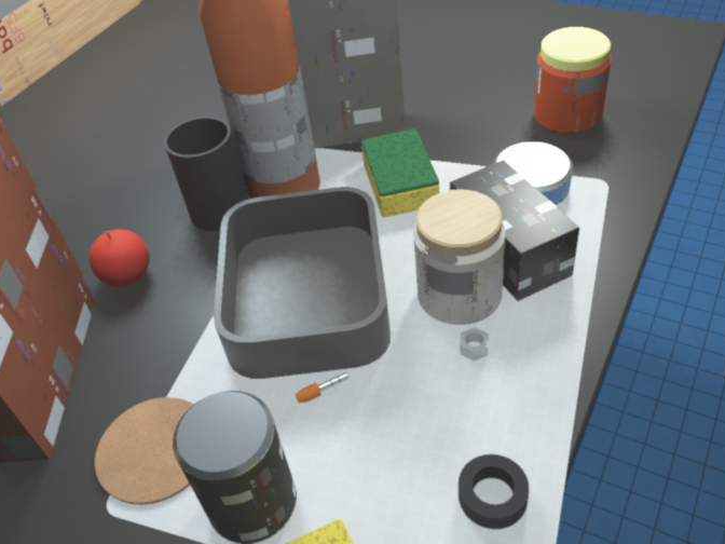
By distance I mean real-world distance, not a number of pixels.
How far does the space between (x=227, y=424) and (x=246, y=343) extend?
0.133 meters

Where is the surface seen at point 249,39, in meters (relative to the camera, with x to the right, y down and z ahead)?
(-0.107, -0.222, 0.710)

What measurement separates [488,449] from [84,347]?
41.1cm

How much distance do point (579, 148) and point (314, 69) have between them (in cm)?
32.5

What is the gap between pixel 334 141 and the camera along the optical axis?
93.7cm

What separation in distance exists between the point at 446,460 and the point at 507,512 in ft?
0.239

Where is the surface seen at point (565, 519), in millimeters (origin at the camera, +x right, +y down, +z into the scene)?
(381, 464, 1411)

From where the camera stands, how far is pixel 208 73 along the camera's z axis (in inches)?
43.09

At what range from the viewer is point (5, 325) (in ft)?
1.991

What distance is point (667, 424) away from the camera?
1529 mm

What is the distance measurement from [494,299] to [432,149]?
0.275m

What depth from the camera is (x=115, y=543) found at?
0.599m

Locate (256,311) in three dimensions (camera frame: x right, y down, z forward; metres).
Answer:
(-0.108, 0.040, 0.754)

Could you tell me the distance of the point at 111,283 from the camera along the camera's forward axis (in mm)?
778

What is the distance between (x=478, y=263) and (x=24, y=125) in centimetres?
72.9

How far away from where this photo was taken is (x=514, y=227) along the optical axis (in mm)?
710

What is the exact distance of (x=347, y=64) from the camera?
86.1cm

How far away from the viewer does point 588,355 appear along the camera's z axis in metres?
0.682
